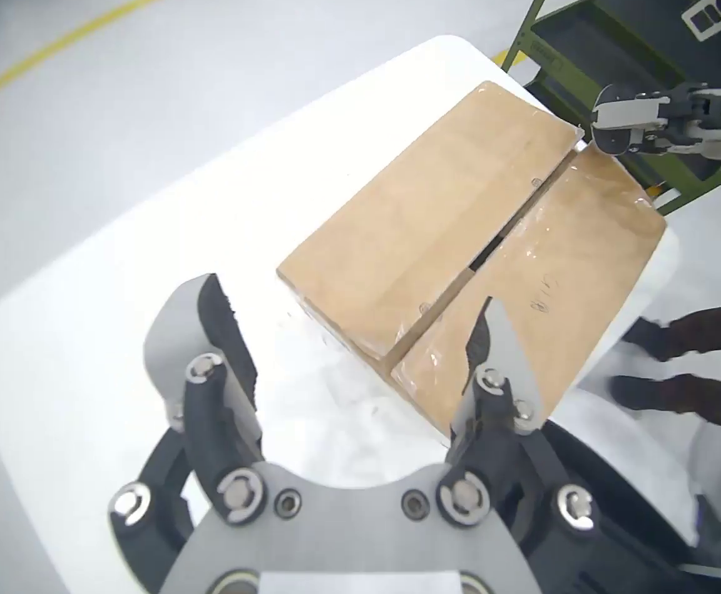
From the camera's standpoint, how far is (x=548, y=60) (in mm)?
808

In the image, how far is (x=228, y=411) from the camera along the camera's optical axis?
7.7 cm

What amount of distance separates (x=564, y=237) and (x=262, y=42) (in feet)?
5.71

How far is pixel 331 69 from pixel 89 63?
118.5cm

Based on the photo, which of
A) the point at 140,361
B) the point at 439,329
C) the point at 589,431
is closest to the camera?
the point at 439,329

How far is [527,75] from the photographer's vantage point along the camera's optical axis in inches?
53.01

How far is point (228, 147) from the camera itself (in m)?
1.19

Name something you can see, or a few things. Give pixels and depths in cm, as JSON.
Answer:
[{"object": "box", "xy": [452, 211], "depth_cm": 27.1}]

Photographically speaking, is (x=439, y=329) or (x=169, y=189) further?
(x=169, y=189)

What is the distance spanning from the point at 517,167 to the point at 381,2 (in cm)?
187.8

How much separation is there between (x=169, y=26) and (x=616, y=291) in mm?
2122

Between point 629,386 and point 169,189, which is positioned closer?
point 169,189

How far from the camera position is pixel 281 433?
14.63 inches

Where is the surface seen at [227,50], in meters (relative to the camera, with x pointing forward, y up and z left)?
(1.336, 1.175, 0.634)

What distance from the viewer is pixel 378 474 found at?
1.201 ft

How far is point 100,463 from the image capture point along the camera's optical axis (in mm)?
349

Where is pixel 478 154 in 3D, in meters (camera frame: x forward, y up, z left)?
(0.290, 0.141, -0.116)

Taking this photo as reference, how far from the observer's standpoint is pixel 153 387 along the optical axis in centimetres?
37.6
